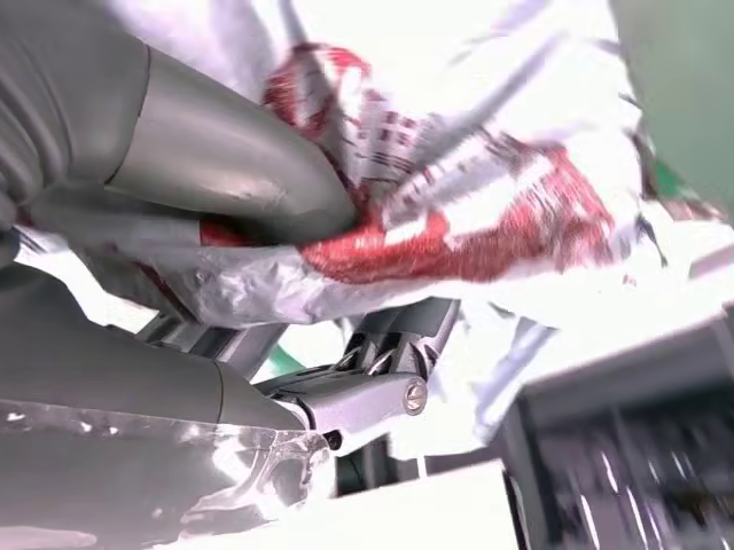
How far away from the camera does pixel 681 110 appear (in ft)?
0.99

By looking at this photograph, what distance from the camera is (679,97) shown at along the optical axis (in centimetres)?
29.5

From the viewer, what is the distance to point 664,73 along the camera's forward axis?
0.28 m

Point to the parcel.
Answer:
[479,218]

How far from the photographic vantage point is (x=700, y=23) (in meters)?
0.25

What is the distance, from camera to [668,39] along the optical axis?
26.0 centimetres

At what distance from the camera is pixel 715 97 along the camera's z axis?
11.69 inches
